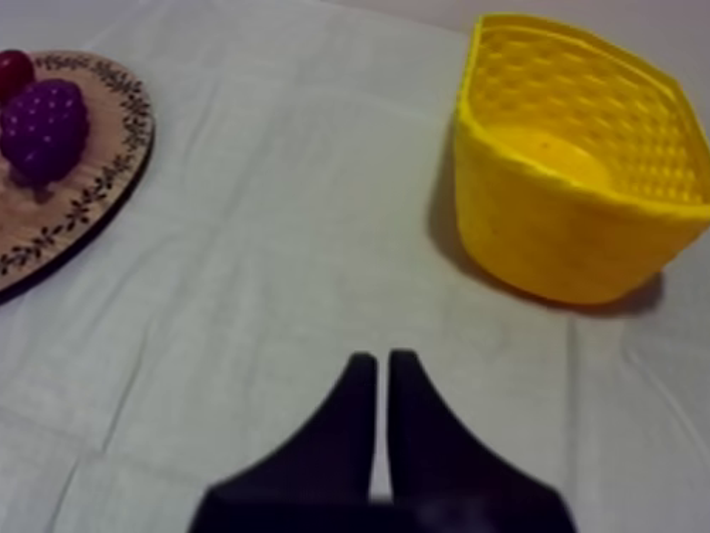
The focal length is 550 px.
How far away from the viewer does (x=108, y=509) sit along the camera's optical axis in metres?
0.22

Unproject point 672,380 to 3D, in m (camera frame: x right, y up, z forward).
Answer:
(0.204, -0.075, 0.308)

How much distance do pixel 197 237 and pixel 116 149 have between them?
103 mm

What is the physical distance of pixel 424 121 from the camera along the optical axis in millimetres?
445

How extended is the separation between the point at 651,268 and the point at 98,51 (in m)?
0.51

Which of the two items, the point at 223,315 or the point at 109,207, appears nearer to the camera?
the point at 223,315

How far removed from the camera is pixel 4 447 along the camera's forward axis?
9.00 inches

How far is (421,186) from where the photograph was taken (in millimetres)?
392

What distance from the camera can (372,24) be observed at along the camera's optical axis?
552 mm

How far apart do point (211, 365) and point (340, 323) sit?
76mm

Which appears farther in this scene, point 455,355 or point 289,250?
point 289,250

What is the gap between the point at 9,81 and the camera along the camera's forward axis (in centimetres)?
37.9

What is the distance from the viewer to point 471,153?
0.28 m

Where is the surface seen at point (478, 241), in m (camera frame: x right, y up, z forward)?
(0.074, 0.015, 0.327)

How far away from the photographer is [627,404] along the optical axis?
0.29 meters

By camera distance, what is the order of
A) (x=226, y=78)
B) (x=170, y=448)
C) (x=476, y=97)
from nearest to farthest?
(x=170, y=448), (x=476, y=97), (x=226, y=78)

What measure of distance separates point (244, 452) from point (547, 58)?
36.7 cm

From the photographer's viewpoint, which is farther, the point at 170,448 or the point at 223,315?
the point at 223,315

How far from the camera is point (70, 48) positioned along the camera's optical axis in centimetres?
46.2

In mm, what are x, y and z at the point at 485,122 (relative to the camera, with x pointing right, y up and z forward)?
(107, 120, 439)

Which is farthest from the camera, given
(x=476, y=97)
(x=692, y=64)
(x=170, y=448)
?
(x=692, y=64)

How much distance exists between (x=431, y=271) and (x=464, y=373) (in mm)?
73

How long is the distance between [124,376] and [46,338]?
2.18 inches
